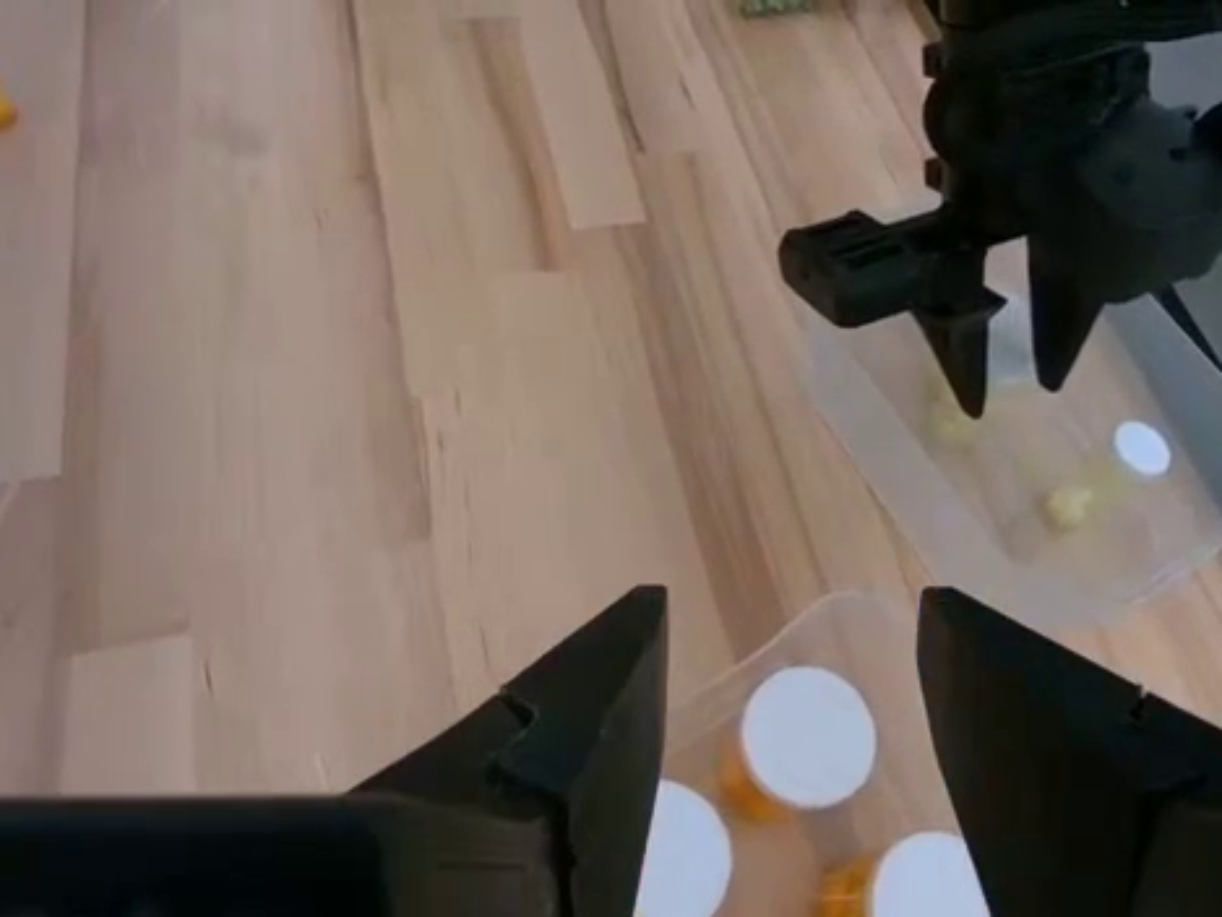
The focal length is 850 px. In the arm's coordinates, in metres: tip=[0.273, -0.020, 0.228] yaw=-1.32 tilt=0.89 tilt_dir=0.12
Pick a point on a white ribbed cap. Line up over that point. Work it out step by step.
White ribbed cap: at (923, 894)
Going straight down, the gripper lands at: (674, 816)
Offset right in the image ≈ 0.077 m
Offset up in the image ≈ -0.021 m
Image right, in the arm's axes = (cos(yaw), sin(yaw)) = (cos(-1.32), sin(-1.32)) = (0.248, -0.969)
Image up, in the arm's axes = (-sin(yaw), cos(yaw)) = (0.969, 0.248)
Move = offset right · image right + offset up · image up = 0.077 · (0.248, -0.969) + (-0.021) · (0.969, 0.248) = (-0.001, -0.080) m
New position = tip + move = (0.273, -0.020) + (-0.001, -0.080) = (0.272, -0.100) m
Distance to move = √((-0.001)² + (-0.080)²) = 0.080 m
Lined up already (within 0.02 m)? 0.080 ≥ 0.02, so no
